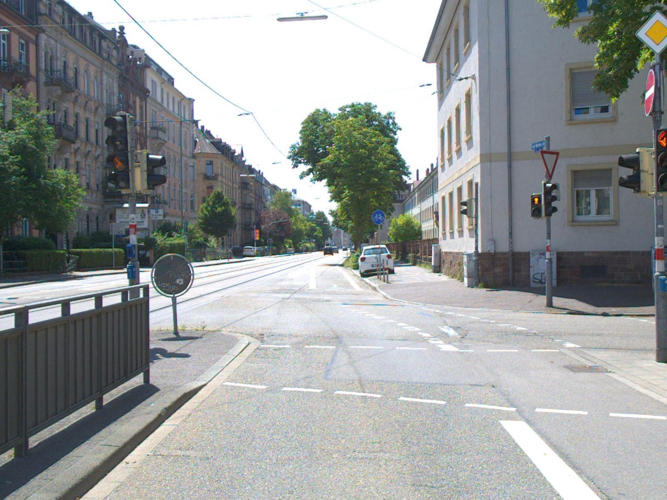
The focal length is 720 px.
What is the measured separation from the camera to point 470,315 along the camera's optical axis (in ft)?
52.2

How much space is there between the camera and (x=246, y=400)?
736cm

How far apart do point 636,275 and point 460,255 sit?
7.59 metres

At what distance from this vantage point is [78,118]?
192ft

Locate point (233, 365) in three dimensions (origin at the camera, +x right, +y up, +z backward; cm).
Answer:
(-129, -142, -939)

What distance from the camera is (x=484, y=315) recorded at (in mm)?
15851

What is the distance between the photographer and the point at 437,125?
115ft

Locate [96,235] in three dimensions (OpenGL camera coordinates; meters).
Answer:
(-19.19, 1.09, -59.37)

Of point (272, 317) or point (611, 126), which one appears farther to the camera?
point (611, 126)

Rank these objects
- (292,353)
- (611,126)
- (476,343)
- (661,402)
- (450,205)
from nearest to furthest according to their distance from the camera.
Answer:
(661,402), (292,353), (476,343), (611,126), (450,205)

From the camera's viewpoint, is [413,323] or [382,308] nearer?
[413,323]

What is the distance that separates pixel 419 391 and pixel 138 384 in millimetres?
2996

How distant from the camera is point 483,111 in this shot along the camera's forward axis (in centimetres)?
2306

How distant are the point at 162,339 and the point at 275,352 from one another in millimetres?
2115

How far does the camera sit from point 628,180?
31.6 feet

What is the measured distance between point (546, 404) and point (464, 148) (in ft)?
65.4

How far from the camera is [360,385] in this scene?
806 cm

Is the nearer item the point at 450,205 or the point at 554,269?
the point at 554,269

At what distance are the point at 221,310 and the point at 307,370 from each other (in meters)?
8.22

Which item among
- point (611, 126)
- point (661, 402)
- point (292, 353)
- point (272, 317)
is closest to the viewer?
point (661, 402)

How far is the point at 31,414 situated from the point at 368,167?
47.6 metres

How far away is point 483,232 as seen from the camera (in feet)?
75.9

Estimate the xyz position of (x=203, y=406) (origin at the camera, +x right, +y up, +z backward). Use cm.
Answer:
(-124, -143, -694)
